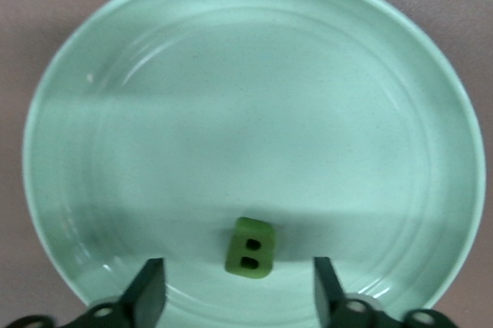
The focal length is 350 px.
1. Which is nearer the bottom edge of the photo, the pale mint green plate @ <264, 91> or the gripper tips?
the gripper tips
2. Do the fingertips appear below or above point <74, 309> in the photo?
above
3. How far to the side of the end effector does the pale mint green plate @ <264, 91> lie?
0.012 m to the right
